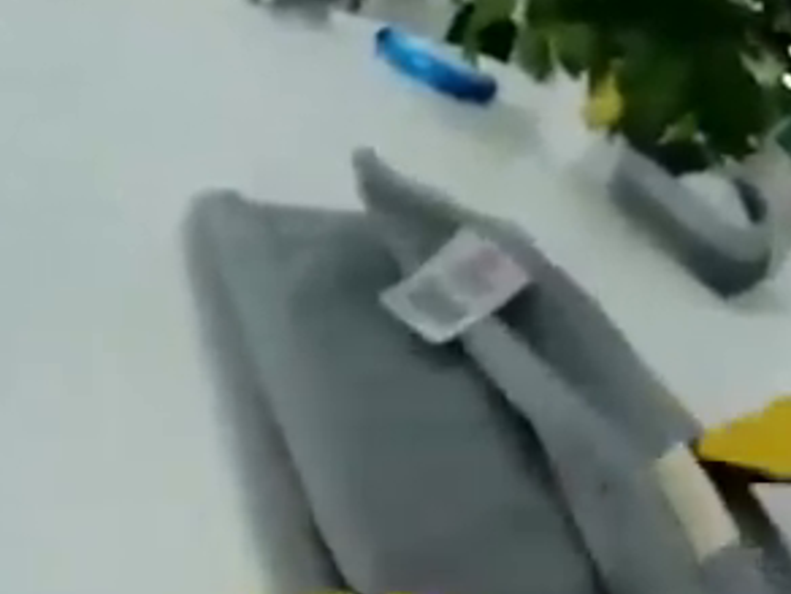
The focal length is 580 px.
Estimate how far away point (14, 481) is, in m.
0.124
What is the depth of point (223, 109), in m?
0.349
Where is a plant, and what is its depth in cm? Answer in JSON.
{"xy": [675, 36], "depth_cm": 39.4}
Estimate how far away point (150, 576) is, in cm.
12.1
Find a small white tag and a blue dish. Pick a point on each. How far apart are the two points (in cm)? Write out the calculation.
Small white tag: at (472, 278), depth ≈ 20.3 cm
Blue dish: at (423, 61), depth ≈ 62.6 cm
Gap across the image ≈ 33.0 cm
Depth gap = 62.6 - 20.3 = 42.3 cm
Straight-line distance = √(gap across the image² + depth gap²) = √(33.0² + 42.3²) = 53.6 cm
